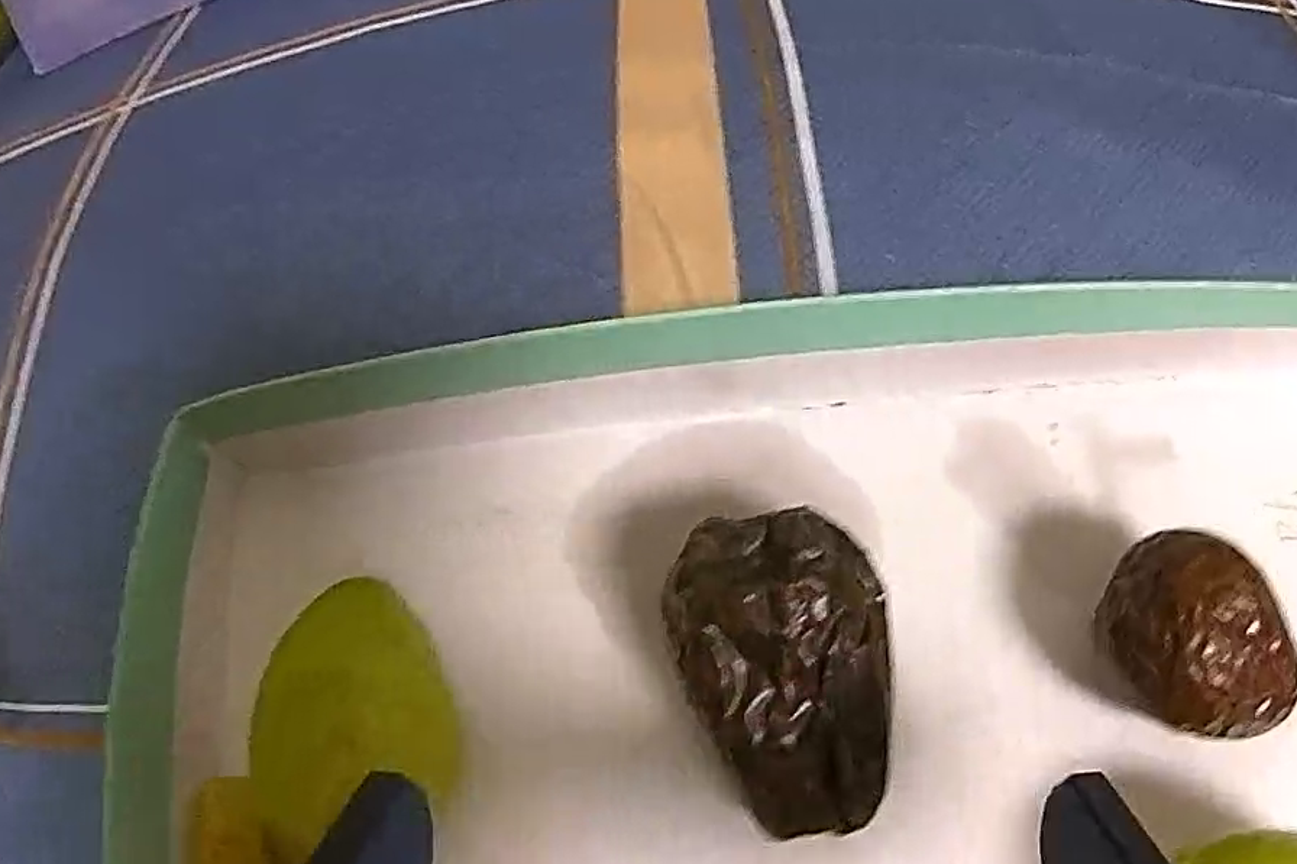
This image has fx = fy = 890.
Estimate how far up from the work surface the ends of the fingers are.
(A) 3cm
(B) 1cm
(A)

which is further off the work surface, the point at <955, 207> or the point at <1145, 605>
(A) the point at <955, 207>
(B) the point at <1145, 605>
(B)

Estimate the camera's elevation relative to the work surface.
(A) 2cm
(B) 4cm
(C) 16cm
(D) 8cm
(C)

